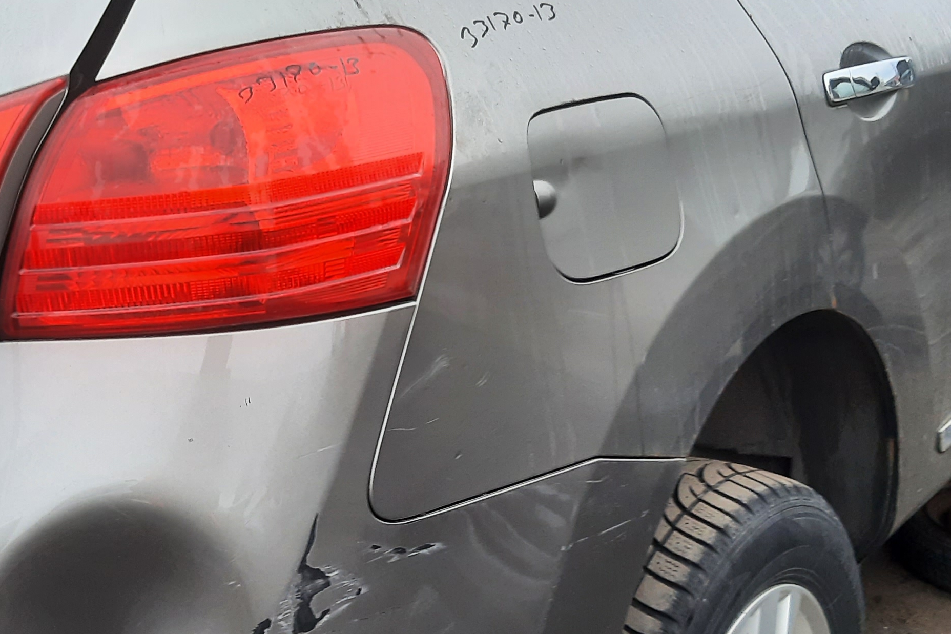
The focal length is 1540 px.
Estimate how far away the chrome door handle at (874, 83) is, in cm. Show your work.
Opposite edges: (824, 91), (914, 68)
True size ~ 10.3 cm
Size in the image = sqrt((914 - 824)**2 + (91 - 68)**2) = 93 px
Depth = focal length * true size / size in the image = 1540 * 10.3 / 93 = 170.6 cm
